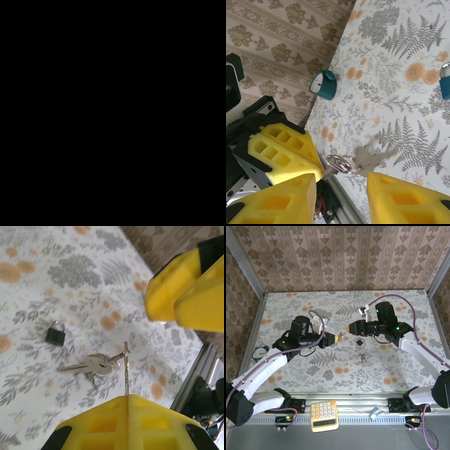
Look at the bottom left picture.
Pixel [170, 286] lies at roughly 4.9 inches from the camera.
Pixel [178, 394] lies at roughly 18.5 inches from the camera.
Pixel [179, 322] lies at roughly 3.7 inches from the camera.
Pixel [66, 417] lies at roughly 11.7 inches from the camera.
Pixel [132, 317] lies at roughly 19.6 inches from the camera.
Pixel [146, 382] lies at roughly 16.7 inches from the camera.
